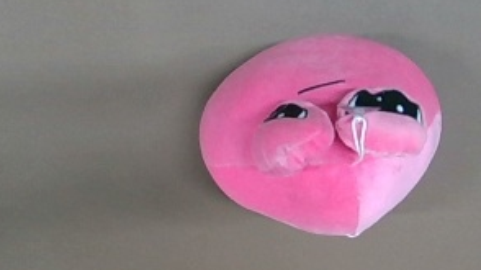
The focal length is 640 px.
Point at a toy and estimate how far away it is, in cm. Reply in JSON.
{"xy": [318, 135], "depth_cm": 37.7}
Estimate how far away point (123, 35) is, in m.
0.560
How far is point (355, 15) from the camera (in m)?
0.549
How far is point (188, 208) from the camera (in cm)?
58.8
